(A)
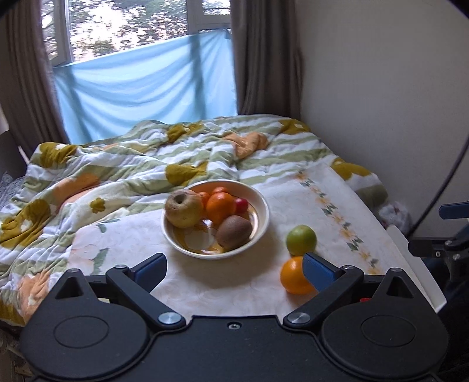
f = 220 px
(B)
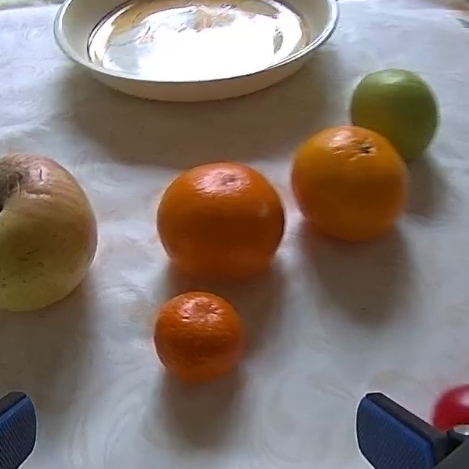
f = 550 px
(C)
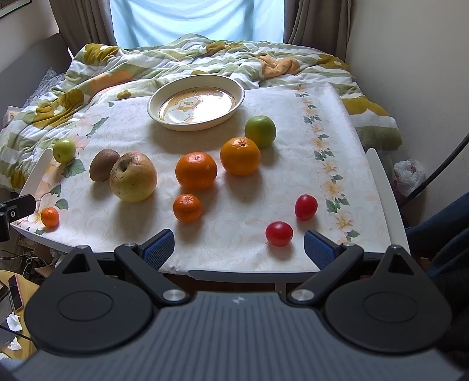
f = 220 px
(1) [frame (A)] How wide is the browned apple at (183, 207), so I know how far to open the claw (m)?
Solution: Edge to edge, the browned apple at (183, 207) spans 0.068 m.
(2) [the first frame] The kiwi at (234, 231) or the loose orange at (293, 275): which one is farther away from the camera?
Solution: Of the two, the kiwi at (234, 231) and the loose orange at (293, 275), the farther is the kiwi.
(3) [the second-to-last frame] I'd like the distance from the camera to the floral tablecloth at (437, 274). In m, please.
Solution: The camera depth at the floral tablecloth at (437, 274) is 0.250 m.
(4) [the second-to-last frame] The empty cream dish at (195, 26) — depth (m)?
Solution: The camera sees the empty cream dish at (195, 26) at a depth of 0.377 m.
